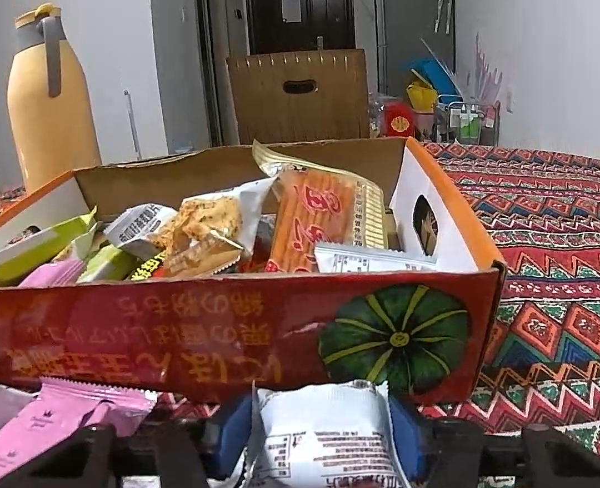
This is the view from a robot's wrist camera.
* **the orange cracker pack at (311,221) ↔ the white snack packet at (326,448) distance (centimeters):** 14
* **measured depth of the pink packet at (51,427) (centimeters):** 14
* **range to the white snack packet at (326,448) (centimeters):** 10
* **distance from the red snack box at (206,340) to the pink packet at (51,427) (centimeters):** 8
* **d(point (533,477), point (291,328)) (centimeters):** 10
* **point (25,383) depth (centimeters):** 19
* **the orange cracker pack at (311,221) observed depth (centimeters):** 23
